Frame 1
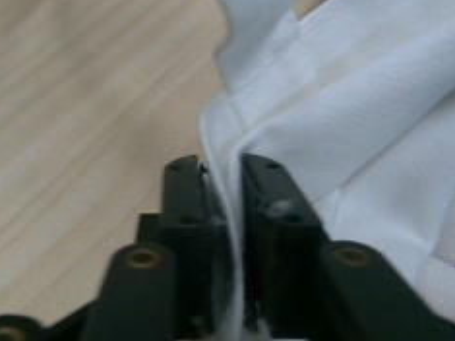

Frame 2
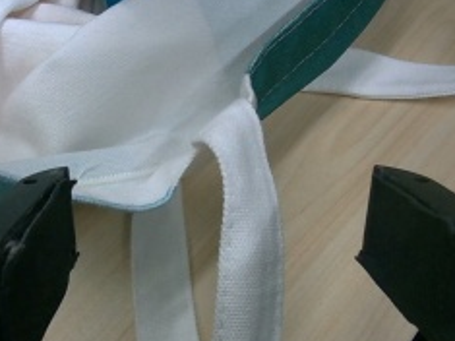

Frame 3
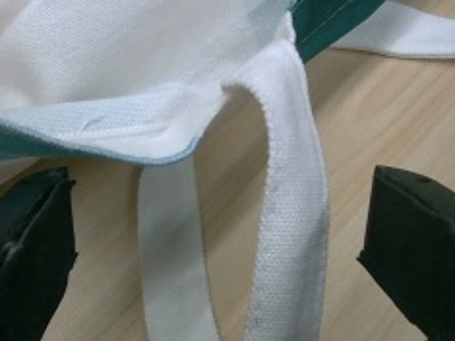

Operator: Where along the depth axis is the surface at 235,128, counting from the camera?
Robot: Roughly 16.4 centimeters.
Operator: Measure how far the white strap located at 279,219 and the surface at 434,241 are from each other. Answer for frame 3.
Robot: Roughly 2.8 centimeters.
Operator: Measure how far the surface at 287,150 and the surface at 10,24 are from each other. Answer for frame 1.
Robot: Roughly 10.5 centimeters.
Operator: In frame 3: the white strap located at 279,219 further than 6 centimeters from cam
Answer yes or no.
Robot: Yes.
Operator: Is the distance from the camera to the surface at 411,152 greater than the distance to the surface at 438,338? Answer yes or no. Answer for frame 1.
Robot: Yes.
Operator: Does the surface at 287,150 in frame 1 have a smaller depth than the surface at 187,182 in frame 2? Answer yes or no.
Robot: Yes.
